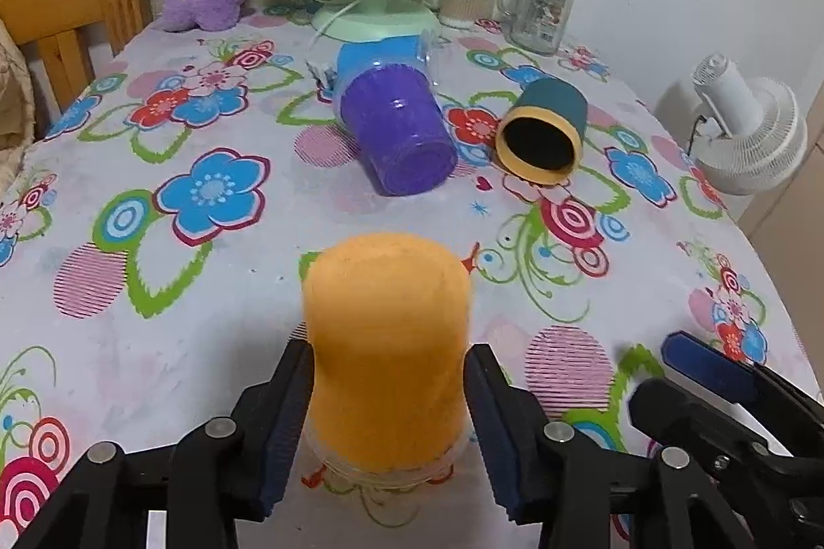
1. How broad is the purple cup?
58 millimetres
2. depth of the purple cup
254 millimetres
3. how big is the purple cup lengthwise
94 millimetres
